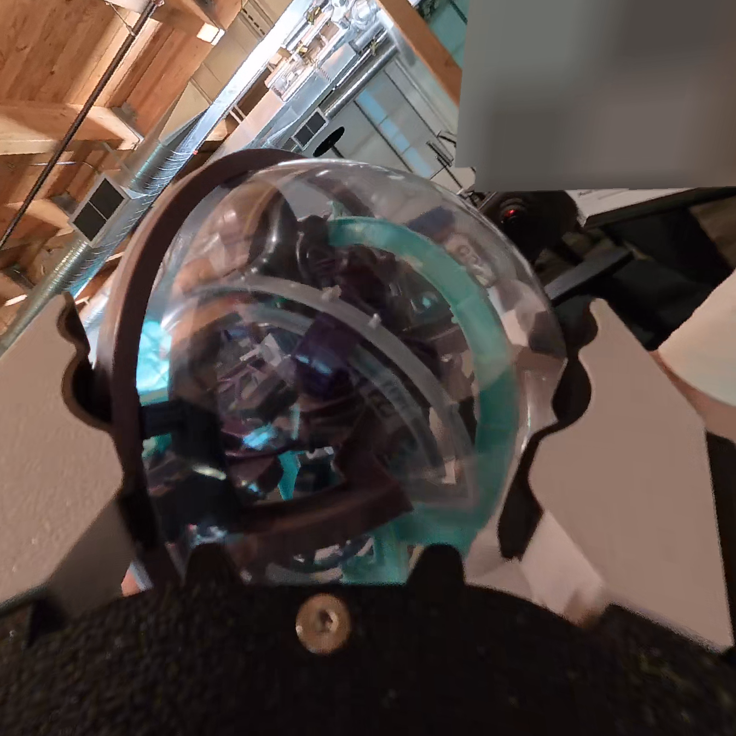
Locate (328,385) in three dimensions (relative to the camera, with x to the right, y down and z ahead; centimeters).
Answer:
(-1.1, 0.4, 11.3)

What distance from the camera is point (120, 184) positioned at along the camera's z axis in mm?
3558

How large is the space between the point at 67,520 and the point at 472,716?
57 mm

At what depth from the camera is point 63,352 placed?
3.60 inches

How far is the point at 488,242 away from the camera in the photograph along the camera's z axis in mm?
136

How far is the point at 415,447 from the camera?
11.9 cm

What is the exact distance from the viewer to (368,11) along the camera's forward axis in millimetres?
4114

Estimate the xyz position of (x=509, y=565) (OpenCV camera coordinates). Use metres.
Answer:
(0.133, 0.186, 0.468)

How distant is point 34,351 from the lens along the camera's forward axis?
0.091m

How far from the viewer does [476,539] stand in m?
0.129

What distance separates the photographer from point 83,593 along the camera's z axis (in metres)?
0.062

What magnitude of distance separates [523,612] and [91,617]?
50 mm

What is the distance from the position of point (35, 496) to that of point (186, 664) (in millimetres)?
38

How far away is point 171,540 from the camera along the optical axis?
0.102 m

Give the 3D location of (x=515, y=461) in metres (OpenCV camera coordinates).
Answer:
(0.039, 0.024, 0.129)
